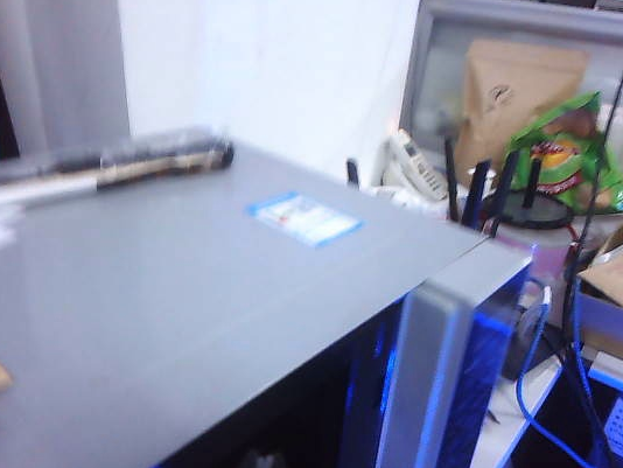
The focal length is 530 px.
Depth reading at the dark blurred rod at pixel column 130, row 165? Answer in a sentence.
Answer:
The dark blurred rod at pixel column 130, row 165 lies at roughly 36 cm from the camera.
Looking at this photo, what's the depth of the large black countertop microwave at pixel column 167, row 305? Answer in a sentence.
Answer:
From where the picture was taken, the large black countertop microwave at pixel column 167, row 305 is about 24 cm away.
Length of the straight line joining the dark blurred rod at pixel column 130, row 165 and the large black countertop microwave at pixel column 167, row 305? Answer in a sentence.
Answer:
The estimated distance from the large black countertop microwave at pixel column 167, row 305 to the dark blurred rod at pixel column 130, row 165 is 16 cm.
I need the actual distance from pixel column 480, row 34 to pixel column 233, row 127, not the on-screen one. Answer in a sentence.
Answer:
Taking depth into account, pixel column 480, row 34 and pixel column 233, row 127 are 62 cm apart.
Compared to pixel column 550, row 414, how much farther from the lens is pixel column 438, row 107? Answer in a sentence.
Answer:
With pixel column 550, row 414 set to zero depth, pixel column 438, row 107 sits at 48 cm.
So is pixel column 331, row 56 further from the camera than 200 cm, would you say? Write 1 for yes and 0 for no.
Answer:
0
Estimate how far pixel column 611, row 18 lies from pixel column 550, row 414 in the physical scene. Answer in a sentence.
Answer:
The distance separating pixel column 550, row 414 and pixel column 611, row 18 is roughly 67 cm.
